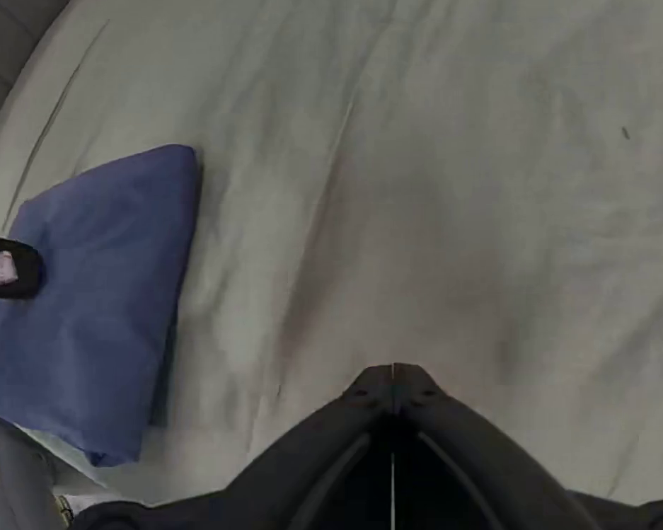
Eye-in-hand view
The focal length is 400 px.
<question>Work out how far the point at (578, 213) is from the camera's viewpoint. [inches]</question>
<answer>approximately 5 in</answer>
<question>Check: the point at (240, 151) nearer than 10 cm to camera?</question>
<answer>no</answer>
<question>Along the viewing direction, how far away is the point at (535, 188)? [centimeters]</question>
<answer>approximately 15 cm</answer>
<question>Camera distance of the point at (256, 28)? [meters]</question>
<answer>approximately 0.27 m</answer>
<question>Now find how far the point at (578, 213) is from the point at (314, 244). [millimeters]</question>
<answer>approximately 117 mm</answer>
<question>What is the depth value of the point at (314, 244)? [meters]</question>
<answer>approximately 0.19 m</answer>
